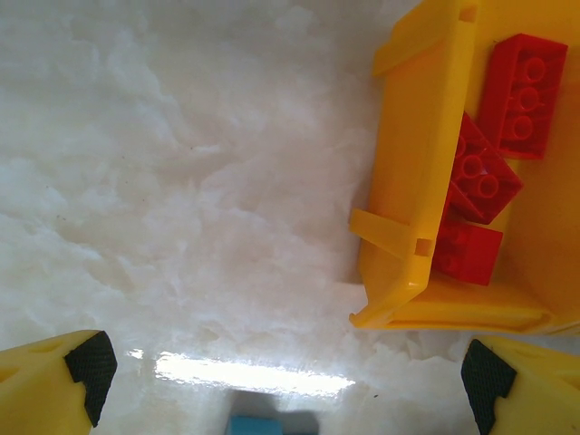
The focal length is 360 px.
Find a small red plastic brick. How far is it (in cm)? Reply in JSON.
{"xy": [526, 63], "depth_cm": 19.4}
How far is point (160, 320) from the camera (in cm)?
20.4
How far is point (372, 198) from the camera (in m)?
0.208
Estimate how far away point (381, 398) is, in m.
0.238
